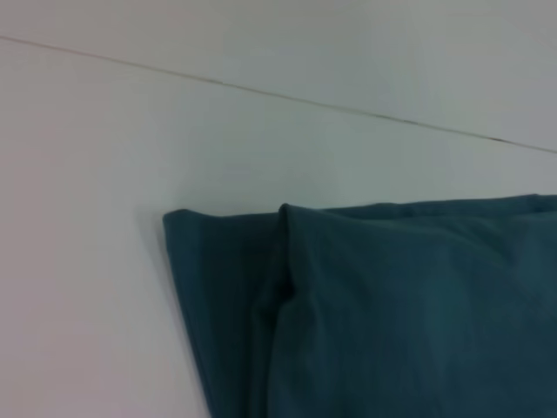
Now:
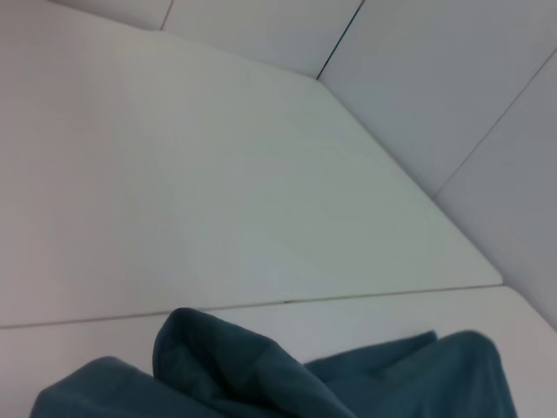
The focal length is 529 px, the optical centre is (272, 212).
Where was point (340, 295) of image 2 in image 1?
[546, 149]
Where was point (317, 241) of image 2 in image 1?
[523, 94]
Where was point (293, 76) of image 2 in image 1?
out of view
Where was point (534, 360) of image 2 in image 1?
out of view
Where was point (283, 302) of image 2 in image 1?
[490, 140]
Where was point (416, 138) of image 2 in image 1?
out of view
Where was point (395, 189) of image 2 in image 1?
out of view
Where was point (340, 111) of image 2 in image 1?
out of view
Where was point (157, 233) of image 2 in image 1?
[374, 48]
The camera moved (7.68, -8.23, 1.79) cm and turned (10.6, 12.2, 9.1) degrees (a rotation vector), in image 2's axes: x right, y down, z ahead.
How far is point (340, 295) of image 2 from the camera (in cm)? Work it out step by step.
In image 1: (546, 149)
Lens distortion: small
Corrected for the turn = (546, 149) rotated by (-10.6, -12.2, -9.1) degrees = (409, 218)
Disparity in y = 218 - 295 = -77 px
Pixels from centre = 218 - 212 = 6 px
Depth = (focal length * move down - pixels from centre * move ahead) / disparity = (529 * (-8.23) - 6 * 1.79) / (-77) = (-4353.67 - 10.74) / (-77) = -4364.41 / (-77) = 56.7 cm
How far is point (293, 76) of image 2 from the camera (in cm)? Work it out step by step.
In image 1: out of view, so can't triangulate
Depth by eye: about 111.7 cm
